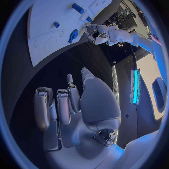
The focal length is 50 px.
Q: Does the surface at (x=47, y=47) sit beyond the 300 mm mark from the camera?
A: nope
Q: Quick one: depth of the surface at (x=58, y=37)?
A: 179 mm
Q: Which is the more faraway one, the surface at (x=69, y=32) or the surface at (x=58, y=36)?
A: the surface at (x=69, y=32)
